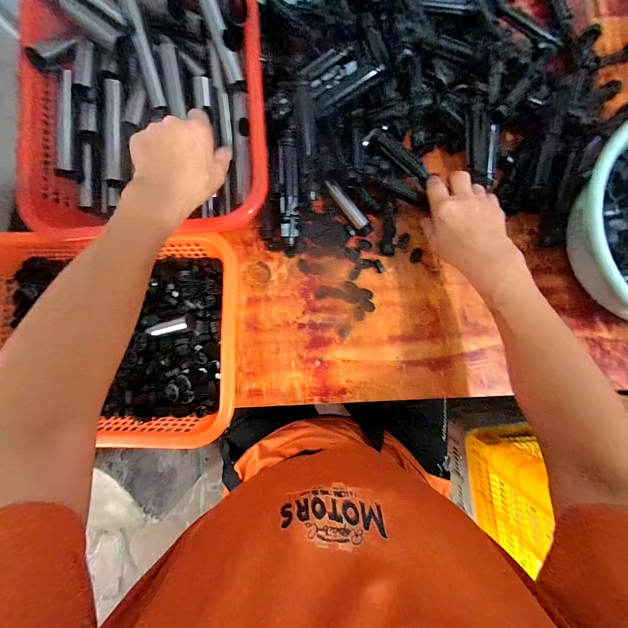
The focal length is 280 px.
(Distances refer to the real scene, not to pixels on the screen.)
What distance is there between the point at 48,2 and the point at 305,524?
0.639 m

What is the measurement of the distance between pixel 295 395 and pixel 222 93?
417 millimetres

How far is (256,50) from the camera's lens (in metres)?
0.342

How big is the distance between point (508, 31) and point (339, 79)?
0.235 metres

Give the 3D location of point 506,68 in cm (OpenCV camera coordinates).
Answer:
(24.7, -31.5, 36.4)

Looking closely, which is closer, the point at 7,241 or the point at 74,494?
the point at 74,494

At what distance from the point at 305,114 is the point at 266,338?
11.82 inches

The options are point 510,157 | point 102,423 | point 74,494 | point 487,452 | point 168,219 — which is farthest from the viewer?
point 487,452

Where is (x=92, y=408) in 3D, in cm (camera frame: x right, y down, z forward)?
(-17.4, 7.4, 22.2)

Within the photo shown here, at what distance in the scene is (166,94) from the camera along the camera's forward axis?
36.6cm

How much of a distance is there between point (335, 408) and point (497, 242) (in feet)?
1.418

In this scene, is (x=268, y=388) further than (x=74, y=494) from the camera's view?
Yes

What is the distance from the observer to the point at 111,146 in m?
0.363

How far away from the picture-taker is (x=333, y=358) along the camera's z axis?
1.347 ft

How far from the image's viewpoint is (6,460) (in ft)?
0.582

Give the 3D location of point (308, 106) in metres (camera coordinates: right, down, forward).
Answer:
(-0.006, -0.260, 0.354)

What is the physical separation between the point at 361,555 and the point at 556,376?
0.229 m

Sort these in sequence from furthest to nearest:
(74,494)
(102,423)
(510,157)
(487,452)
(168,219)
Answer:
(487,452)
(510,157)
(102,423)
(168,219)
(74,494)

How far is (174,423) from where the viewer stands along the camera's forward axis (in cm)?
34.9

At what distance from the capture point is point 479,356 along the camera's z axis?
1.316 ft

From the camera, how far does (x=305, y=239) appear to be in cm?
42.4

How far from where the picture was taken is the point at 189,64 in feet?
1.232
